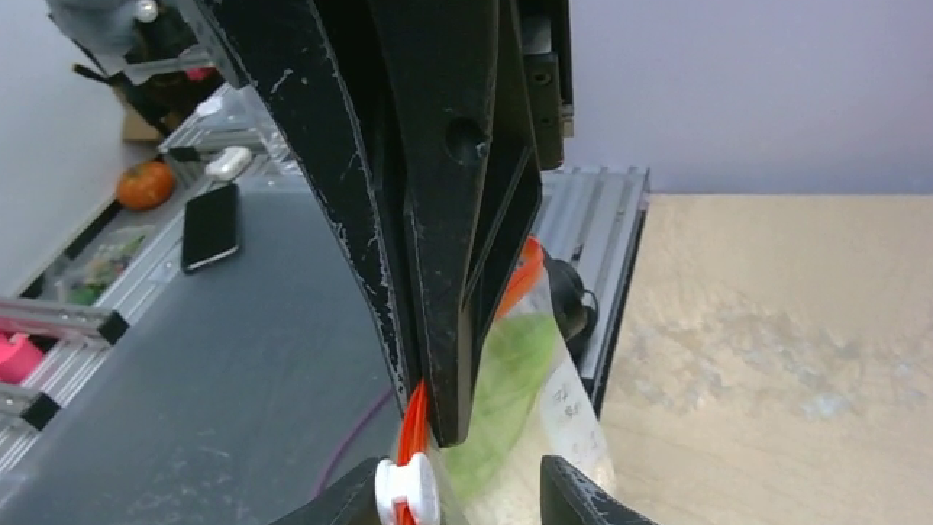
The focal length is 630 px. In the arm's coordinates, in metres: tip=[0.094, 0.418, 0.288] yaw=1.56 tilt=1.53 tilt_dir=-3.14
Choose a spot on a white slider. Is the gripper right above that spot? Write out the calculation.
White slider: at (407, 492)
Spot straight below the gripper: below the picture
Error right in the picture: about -0.005 m
Error up in the picture: about -0.018 m (measured in the arm's xy plane; from this camera angle, the point appears above the landing spot)
Picture right, in the arm's axes = (cos(yaw), sin(yaw)) = (cos(1.56), sin(1.56)) = (0.011, 1.000)
Picture up, in the arm's axes = (-sin(yaw), cos(yaw)) = (-1.000, 0.011)
Move = error right * picture right + error up * picture up = -0.005 * (0.011, 1.000) + (-0.018) * (-1.000, 0.011) = (0.018, -0.005) m
Goal = tip + move = (0.094, 0.418) + (0.018, -0.005) = (0.112, 0.413) m
Distance to move = sqrt(0.018^2 + (-0.005)^2) = 0.019 m
Lined up (within 0.02 m)? 0.019 < 0.02, so yes
